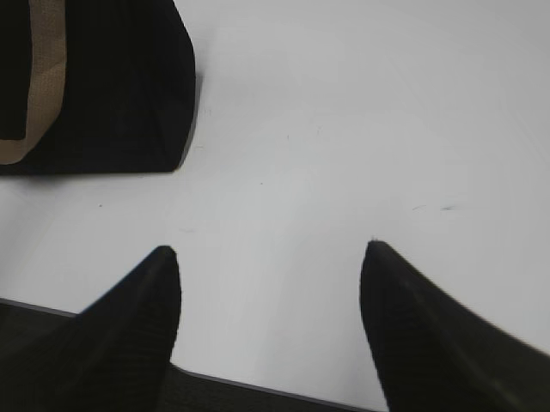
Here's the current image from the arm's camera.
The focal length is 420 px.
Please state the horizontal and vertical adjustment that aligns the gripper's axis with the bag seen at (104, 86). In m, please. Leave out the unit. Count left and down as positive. [0.133, -0.007]
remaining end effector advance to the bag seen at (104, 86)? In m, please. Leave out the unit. 0.255
